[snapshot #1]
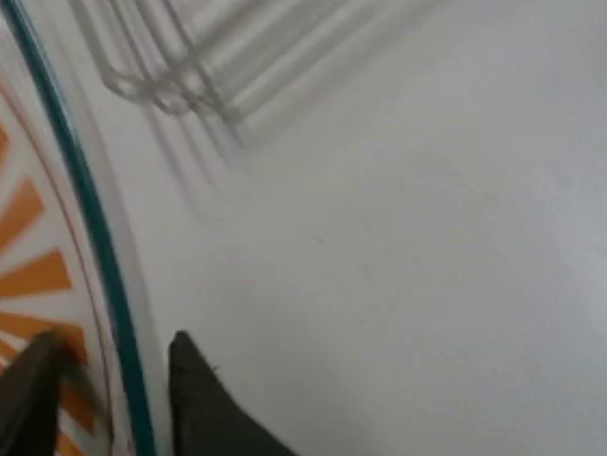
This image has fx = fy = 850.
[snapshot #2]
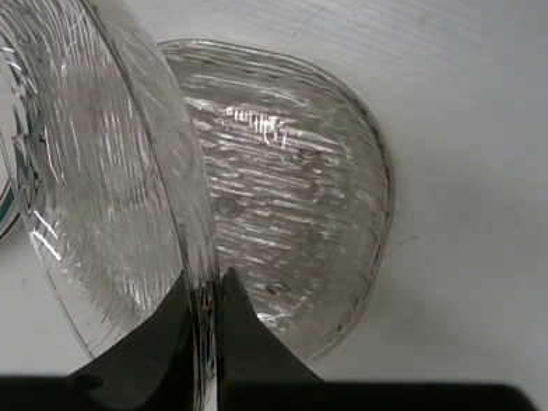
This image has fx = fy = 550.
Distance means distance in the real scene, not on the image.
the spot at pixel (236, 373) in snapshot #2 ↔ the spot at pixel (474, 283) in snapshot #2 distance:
19.3 cm
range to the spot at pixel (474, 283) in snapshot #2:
24.6 cm
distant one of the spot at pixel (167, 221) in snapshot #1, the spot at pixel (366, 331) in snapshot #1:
The spot at pixel (167, 221) in snapshot #1
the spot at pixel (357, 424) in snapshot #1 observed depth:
43.8 cm
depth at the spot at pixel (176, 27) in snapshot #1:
56.2 cm
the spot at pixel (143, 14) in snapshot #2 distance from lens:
24.7 cm
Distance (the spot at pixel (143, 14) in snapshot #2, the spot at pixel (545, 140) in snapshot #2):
18.0 cm
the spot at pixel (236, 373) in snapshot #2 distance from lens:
7.7 cm
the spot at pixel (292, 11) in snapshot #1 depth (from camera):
52.0 cm
